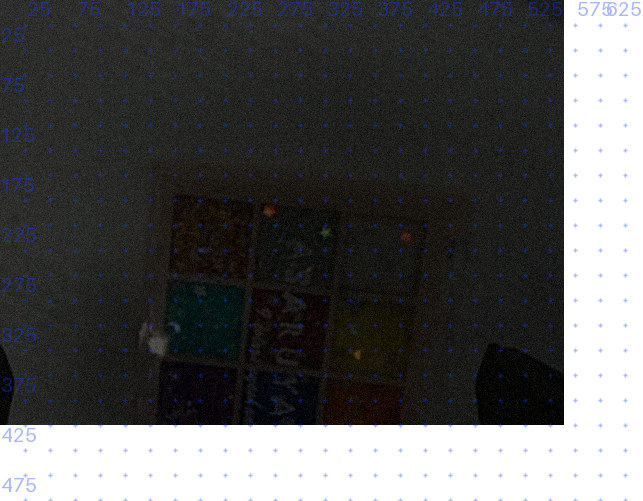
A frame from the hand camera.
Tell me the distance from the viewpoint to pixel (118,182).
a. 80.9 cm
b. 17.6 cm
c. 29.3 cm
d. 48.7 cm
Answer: b. 17.6 cm
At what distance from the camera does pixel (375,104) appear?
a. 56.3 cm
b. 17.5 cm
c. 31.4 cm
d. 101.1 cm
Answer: b. 17.5 cm
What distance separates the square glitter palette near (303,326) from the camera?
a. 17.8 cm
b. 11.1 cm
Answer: a. 17.8 cm
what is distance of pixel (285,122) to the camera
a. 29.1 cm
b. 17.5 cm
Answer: b. 17.5 cm
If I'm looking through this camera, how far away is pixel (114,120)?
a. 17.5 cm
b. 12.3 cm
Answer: a. 17.5 cm
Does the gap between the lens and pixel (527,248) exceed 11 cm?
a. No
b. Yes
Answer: b. Yes
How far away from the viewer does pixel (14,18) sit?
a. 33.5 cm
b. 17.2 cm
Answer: b. 17.2 cm
